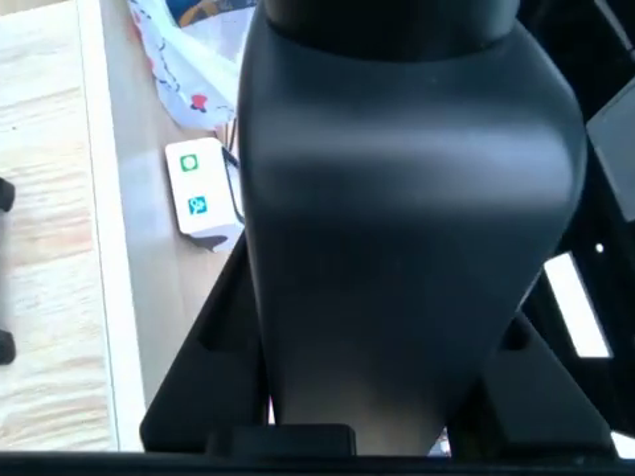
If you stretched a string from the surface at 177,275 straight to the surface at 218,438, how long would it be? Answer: 310 millimeters
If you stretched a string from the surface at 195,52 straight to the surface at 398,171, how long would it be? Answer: 431 millimeters
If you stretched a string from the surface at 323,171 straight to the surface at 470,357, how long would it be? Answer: 40 millimeters
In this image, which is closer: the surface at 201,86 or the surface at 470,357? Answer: the surface at 470,357
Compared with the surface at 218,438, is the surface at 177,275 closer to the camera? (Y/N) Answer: N
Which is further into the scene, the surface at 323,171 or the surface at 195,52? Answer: the surface at 195,52
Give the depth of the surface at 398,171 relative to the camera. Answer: 48 millimeters
